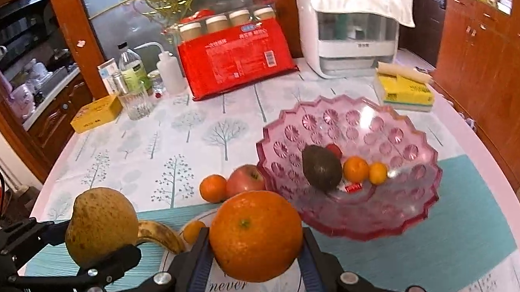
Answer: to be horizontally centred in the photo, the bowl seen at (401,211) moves left.
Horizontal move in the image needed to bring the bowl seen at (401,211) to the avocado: left.
